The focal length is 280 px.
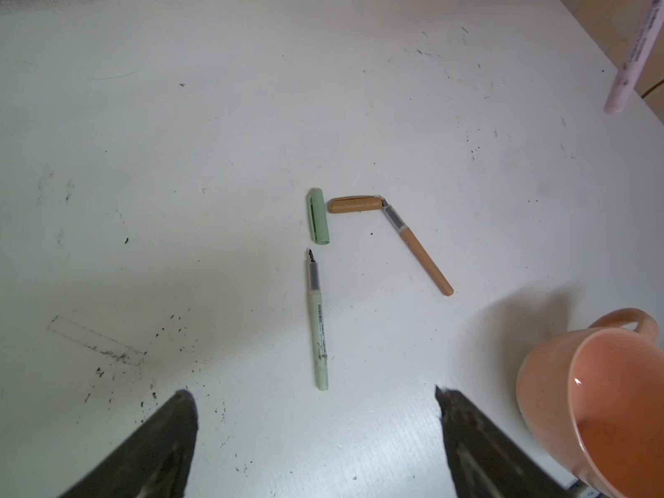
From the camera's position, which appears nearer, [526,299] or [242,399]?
[242,399]

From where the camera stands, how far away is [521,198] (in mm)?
357

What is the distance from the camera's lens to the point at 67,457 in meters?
0.207

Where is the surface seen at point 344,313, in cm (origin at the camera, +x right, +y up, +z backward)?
(1.2, -6.0, -27.8)

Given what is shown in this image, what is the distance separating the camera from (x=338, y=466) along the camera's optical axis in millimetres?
239

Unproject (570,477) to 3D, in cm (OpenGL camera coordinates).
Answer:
(22.4, -20.2, -27.1)

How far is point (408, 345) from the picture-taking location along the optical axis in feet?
0.919

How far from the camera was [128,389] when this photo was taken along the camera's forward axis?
0.227m

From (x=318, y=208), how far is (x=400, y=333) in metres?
0.147

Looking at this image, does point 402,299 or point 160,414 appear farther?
point 402,299

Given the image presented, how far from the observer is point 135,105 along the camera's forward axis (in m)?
0.305

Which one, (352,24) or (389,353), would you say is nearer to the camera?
(389,353)

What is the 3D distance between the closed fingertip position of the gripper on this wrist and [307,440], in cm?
18.1

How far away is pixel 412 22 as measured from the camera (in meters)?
0.423

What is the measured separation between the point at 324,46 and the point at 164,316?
37.1 centimetres

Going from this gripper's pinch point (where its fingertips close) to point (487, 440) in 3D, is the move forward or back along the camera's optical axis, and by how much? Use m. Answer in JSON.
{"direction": "back", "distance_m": 0.022}

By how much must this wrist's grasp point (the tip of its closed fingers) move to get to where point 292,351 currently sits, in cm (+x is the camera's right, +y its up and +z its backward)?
(-3.3, -3.9, -16.5)

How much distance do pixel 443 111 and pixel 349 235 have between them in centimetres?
21.8

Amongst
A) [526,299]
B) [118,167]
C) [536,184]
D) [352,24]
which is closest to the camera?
[118,167]

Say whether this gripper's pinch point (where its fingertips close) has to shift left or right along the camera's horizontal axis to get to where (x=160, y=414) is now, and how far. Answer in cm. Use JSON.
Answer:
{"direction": "left", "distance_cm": 4.4}

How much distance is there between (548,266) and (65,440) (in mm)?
495

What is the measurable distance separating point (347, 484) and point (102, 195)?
13.48 inches

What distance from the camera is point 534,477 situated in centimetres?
6.3

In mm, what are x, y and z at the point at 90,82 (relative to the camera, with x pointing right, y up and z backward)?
(-276, 178, -304)

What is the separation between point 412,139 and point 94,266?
0.370 m

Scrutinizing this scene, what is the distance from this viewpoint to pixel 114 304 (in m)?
0.244

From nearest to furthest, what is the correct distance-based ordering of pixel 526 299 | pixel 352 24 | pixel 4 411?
pixel 4 411 < pixel 526 299 < pixel 352 24
